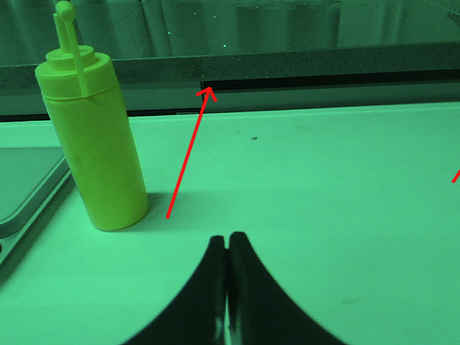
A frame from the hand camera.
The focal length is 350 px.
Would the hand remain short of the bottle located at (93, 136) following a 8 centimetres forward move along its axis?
yes
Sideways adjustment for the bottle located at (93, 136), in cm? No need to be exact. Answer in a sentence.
The TCP must translate sideways to align with the bottle located at (93, 136), by 12 centimetres left.
